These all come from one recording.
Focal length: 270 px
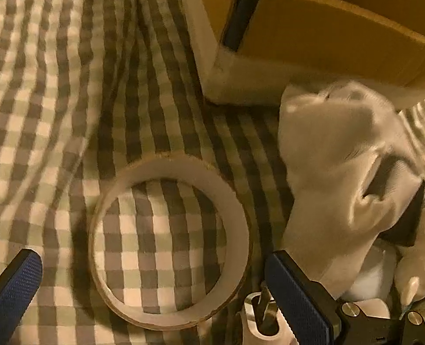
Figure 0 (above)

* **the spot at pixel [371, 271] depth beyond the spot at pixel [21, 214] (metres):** 0.030
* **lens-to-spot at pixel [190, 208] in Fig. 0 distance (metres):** 0.166
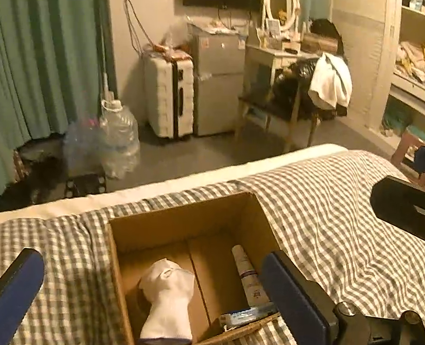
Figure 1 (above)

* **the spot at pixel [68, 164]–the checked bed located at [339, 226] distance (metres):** 1.606
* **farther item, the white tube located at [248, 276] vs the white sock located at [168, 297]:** white tube
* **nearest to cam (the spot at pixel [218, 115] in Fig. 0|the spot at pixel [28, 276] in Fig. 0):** spot at pixel [28, 276] in Fig. 0
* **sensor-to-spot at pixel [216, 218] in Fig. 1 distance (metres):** 0.439
